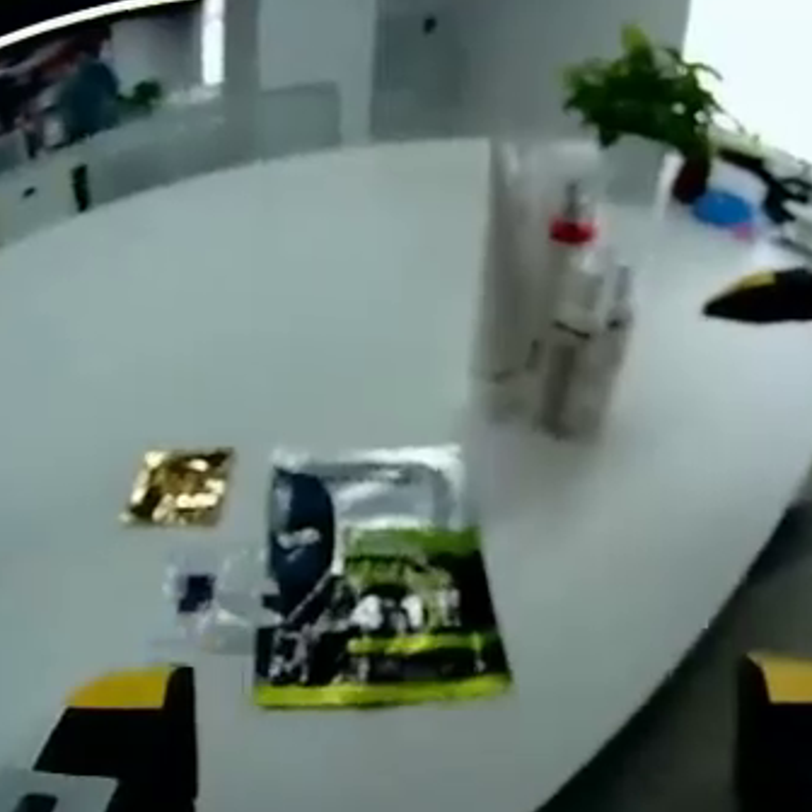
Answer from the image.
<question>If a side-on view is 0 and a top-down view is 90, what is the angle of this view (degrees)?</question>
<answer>Roughly 39°</answer>
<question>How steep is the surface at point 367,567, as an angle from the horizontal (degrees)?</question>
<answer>Roughly 1°</answer>
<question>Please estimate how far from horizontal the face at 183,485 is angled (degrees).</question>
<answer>Roughly 0°</answer>
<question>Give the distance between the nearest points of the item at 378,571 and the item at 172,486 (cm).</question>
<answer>Roughly 2.9 centimetres</answer>
